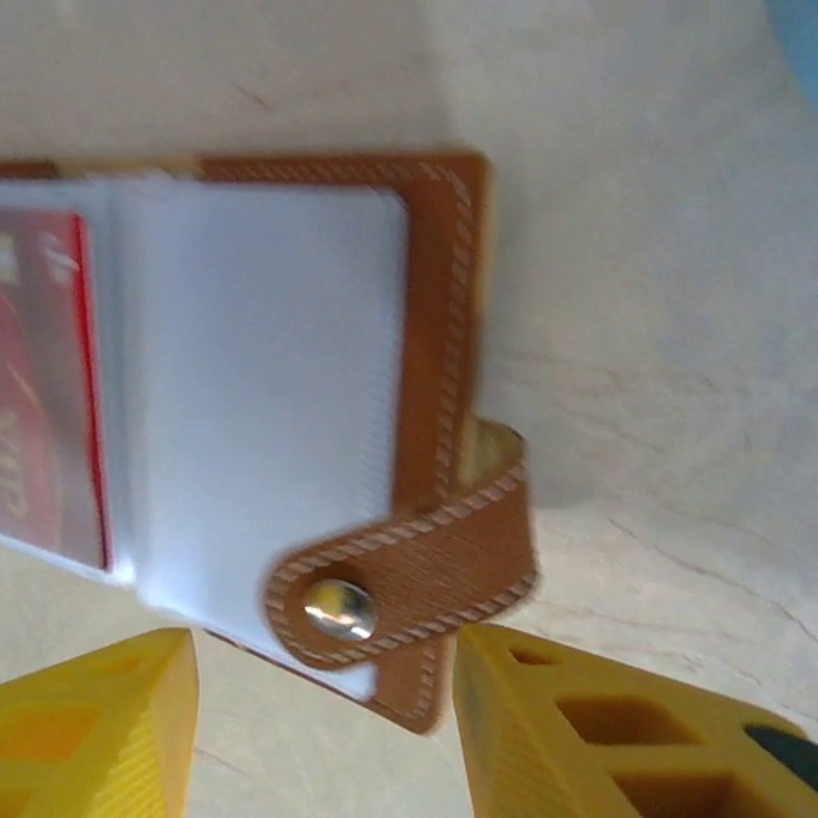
### From the point of view of a person staring straight into this camera, is the wallet toward their right or left?
right

### Which would be the incorrect pick if the instruction was 'take the one on the left in this view', the red credit card at column 7, row 268 or the wallet?
the wallet

### If this photo were flipped left to right, which half would the red credit card at column 7, row 268 appear in, left or right?
right

